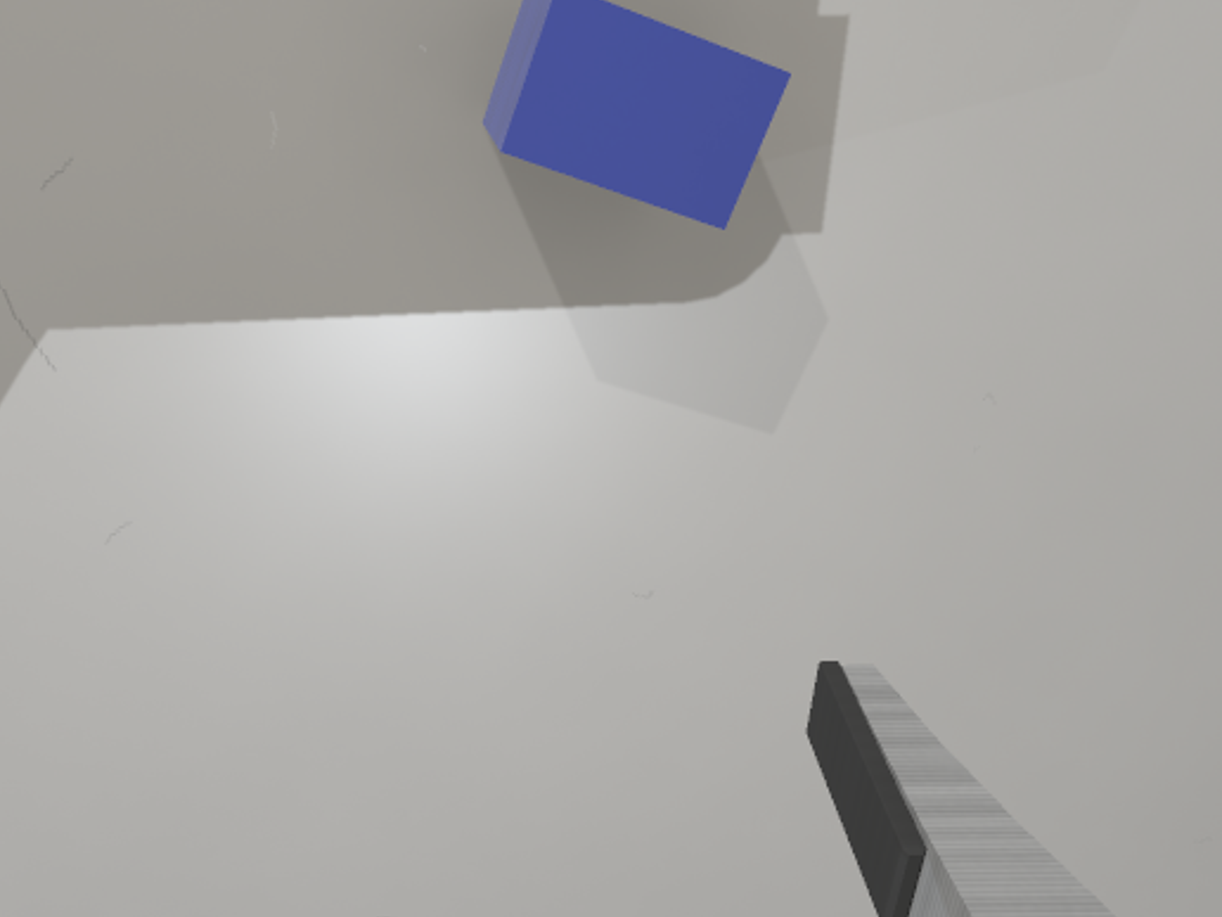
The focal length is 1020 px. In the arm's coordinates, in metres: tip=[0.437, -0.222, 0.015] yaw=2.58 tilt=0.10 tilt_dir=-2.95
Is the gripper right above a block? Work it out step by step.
Block: at (631, 103)
Spot straight below the gripper: (399, 377)
Gap right in the image ≈ 0.037 m
Gap up in the image ≈ 0.056 m
Image right, in the arm's axes = (cos(yaw), sin(yaw)) = (cos(2.58), sin(2.58)) = (-0.846, 0.533)
Image up, in the arm's axes = (-sin(yaw), cos(yaw)) = (-0.533, -0.846)
Move = gap right * image right + gap up * image up = 0.037 * (-0.846, 0.533) + 0.056 * (-0.533, -0.846) = (-0.061, -0.028) m
Goal = tip + move = (0.437, -0.222) + (-0.061, -0.028) = (0.376, -0.250) m
Length of the move = sqrt((-0.061)^2 + (-0.028)^2) = 0.067 m
Lined up (within 0.02 m)? 0.067 >= 0.02, so no
